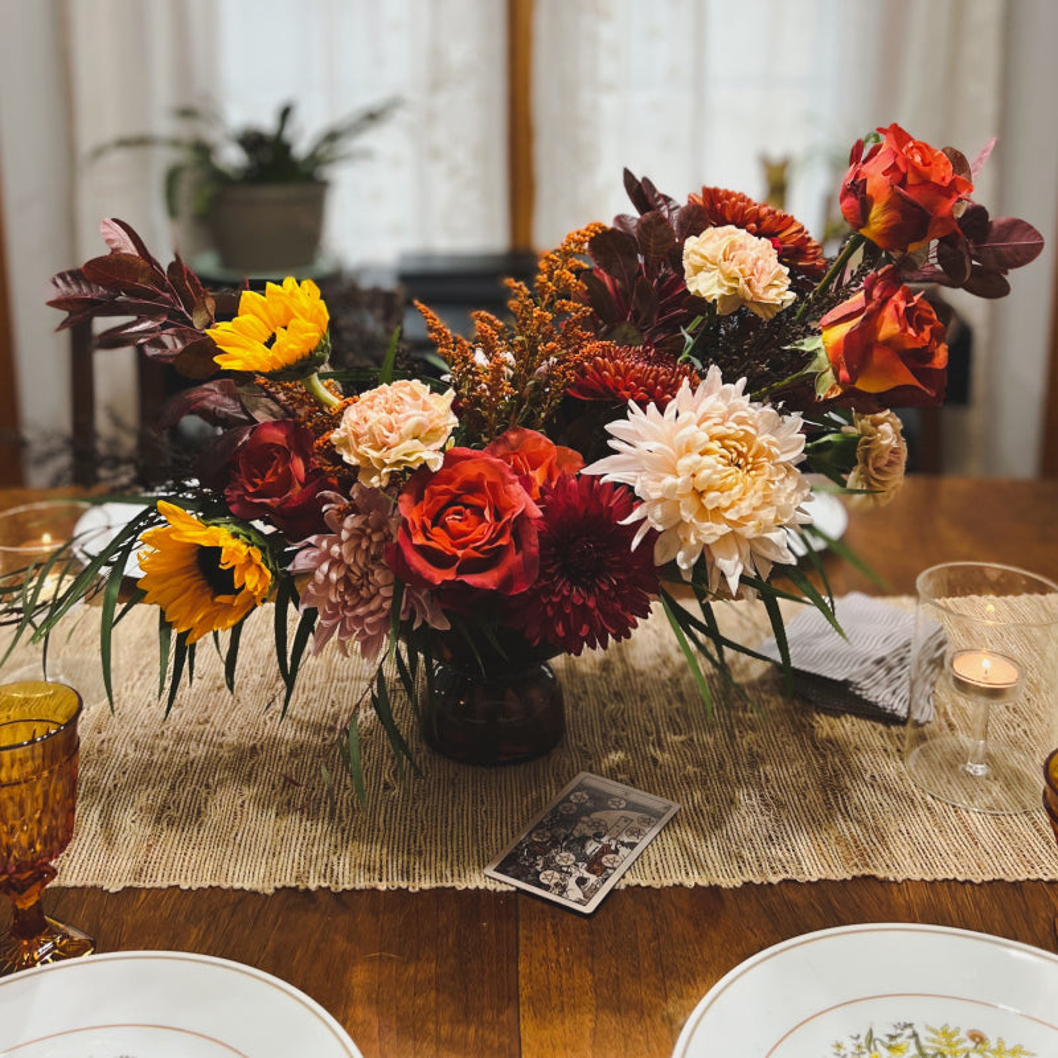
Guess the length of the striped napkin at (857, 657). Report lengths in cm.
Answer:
12 cm
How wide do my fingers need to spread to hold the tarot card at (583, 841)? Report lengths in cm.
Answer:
6 cm
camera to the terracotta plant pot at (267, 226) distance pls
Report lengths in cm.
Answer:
245 cm
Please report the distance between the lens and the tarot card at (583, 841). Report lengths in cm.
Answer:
114 cm
